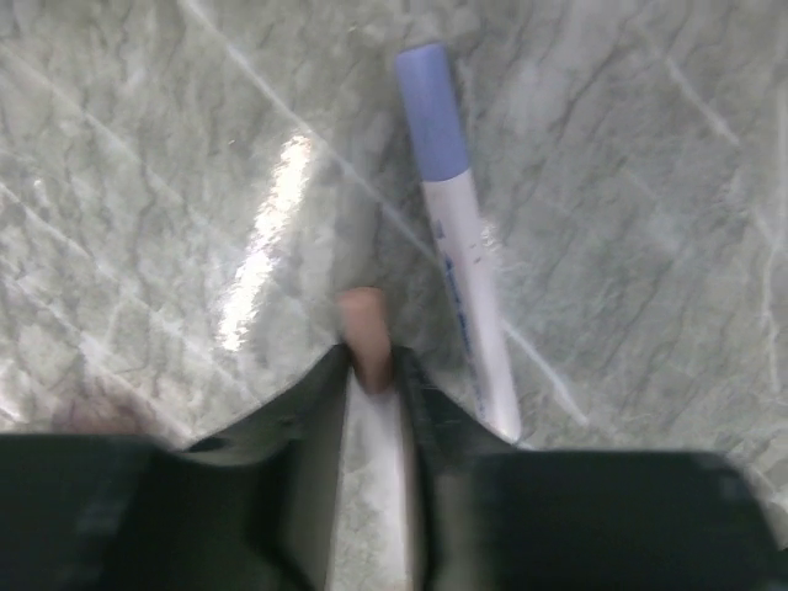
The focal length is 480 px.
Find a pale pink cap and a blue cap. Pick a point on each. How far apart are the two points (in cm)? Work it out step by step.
Pale pink cap: pixel (363, 323), depth ≈ 14.2 cm
Blue cap: pixel (434, 117), depth ≈ 11.5 cm
Offset in the image plane ≈ 5.4 cm
Depth offset = 14.2 − 11.5 = 2.7 cm
Straight-line distance = √(offset in the image plane² + depth offset²) = √(5.4² + 2.7²) = 6.0 cm
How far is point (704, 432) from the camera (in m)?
0.162
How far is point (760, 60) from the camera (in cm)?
11.6
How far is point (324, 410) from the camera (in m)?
0.122
